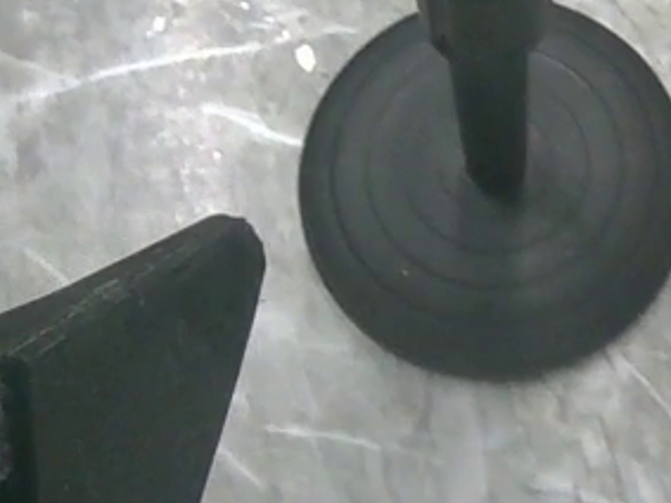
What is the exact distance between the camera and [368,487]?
0.925 ft

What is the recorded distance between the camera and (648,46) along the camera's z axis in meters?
0.296

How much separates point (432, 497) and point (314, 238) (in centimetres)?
7.5

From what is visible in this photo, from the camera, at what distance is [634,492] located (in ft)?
0.882

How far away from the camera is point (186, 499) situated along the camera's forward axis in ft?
0.455

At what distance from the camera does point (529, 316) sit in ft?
0.898

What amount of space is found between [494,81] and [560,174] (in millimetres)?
84

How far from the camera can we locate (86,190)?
1.032ft

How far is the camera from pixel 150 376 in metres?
0.127

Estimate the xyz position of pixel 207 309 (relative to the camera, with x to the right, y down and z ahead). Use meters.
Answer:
(-0.016, 0.007, 0.142)

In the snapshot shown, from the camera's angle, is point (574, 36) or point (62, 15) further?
point (62, 15)

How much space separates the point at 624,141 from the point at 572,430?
8.0 centimetres

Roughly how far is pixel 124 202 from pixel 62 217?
0.017 m

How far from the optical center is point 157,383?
12.9 cm

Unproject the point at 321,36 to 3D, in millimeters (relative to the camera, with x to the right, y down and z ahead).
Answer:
(-4, -65, 314)

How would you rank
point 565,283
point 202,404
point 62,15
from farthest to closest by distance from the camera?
point 62,15, point 565,283, point 202,404

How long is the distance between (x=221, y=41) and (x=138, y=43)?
0.024m

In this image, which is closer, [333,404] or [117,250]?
[333,404]

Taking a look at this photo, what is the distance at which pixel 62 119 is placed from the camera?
321mm

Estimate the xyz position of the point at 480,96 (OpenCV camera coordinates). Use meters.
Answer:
(0.029, -0.032, 0.210)

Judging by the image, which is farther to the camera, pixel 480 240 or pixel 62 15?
pixel 62 15

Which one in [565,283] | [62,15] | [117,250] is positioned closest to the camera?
[565,283]

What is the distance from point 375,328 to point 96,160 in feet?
0.320
